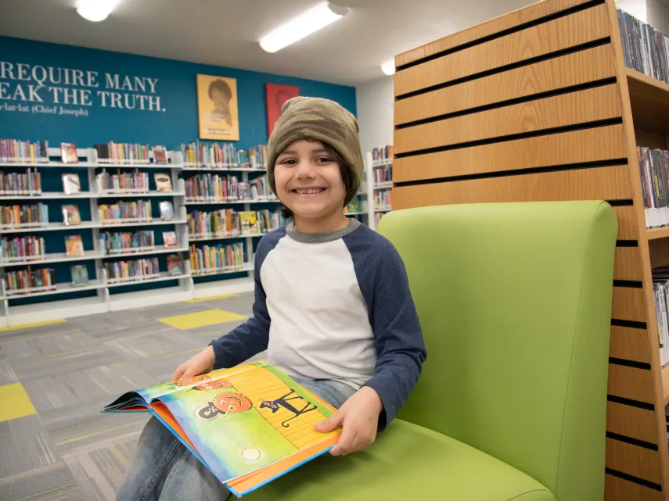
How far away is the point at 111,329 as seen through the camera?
14.6 feet

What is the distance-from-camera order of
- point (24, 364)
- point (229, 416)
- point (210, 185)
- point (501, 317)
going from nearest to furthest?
point (229, 416) → point (501, 317) → point (24, 364) → point (210, 185)

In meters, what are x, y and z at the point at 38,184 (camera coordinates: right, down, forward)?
(-3.11, -0.70, 5.04)

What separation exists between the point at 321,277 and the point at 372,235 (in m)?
0.14

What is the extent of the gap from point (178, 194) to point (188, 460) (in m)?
5.44

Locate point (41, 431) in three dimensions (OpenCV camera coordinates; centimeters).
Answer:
(-141, 87, 230)

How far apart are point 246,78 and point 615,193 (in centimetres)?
666

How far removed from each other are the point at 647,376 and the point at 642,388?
28 mm

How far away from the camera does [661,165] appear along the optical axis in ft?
4.56

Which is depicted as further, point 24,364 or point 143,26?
point 143,26

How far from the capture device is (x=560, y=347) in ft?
2.81

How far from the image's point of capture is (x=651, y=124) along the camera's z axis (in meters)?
1.86

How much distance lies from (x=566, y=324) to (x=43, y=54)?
247 inches

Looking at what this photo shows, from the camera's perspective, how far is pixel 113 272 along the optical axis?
18.2 ft

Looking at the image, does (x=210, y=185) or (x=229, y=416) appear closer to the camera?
(x=229, y=416)

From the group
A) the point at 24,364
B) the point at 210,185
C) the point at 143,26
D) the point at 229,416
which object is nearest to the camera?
the point at 229,416

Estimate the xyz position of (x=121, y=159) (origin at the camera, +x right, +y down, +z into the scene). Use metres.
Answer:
(-2.44, -1.05, 5.52)

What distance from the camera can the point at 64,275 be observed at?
18.3 ft

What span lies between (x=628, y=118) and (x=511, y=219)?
0.33 meters

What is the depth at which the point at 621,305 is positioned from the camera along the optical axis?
41.5 inches

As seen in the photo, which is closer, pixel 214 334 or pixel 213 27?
pixel 214 334

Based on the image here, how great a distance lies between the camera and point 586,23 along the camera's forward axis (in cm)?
106

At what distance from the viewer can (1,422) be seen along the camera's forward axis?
2.43m
